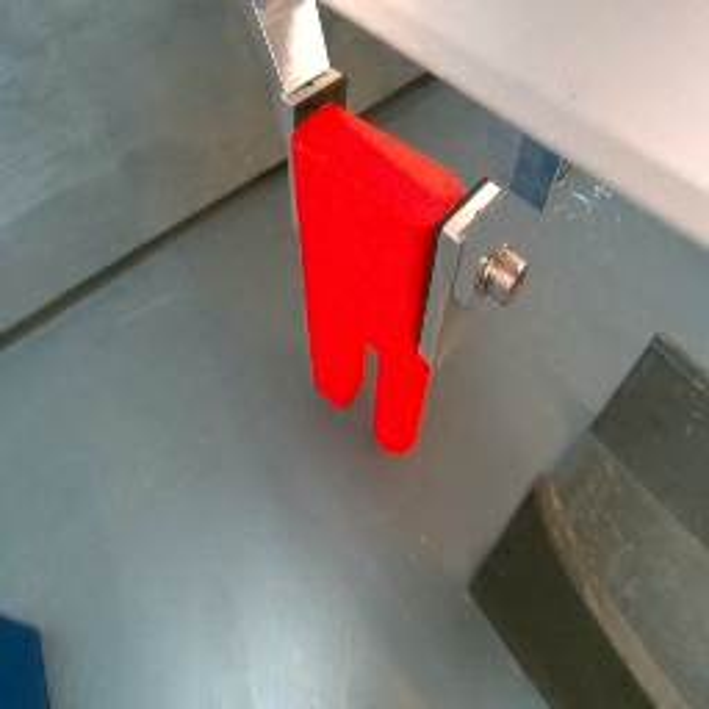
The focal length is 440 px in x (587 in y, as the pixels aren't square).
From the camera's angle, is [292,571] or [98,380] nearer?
[292,571]

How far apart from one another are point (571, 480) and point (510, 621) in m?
0.057

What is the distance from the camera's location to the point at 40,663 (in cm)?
15.7

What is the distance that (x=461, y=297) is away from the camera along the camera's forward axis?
0.366ft

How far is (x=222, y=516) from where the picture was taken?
0.182 metres

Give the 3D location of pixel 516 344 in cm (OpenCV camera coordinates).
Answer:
(8.6, -0.5, 21.8)

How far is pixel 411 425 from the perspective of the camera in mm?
168

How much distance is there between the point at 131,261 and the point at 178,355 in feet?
0.200

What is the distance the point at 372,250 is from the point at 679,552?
5.90 inches

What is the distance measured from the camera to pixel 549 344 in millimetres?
217

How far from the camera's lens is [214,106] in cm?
25.4

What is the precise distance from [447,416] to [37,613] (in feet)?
0.585

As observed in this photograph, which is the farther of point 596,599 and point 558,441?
point 558,441

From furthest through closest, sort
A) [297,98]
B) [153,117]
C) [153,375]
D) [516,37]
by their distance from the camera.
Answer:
1. [153,117]
2. [153,375]
3. [297,98]
4. [516,37]

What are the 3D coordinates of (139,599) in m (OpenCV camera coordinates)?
(-0.081, 0.071, 0.168)

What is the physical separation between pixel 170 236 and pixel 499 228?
0.685 feet

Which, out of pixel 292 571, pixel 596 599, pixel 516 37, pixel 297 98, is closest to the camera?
pixel 516 37

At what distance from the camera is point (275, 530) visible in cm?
17.9

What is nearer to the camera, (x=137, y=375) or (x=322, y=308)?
(x=322, y=308)

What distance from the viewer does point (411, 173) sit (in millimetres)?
117

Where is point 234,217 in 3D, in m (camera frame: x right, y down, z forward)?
(-0.068, -0.064, 0.263)

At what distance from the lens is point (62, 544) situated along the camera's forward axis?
17.8 centimetres

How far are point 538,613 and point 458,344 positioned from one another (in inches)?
4.35
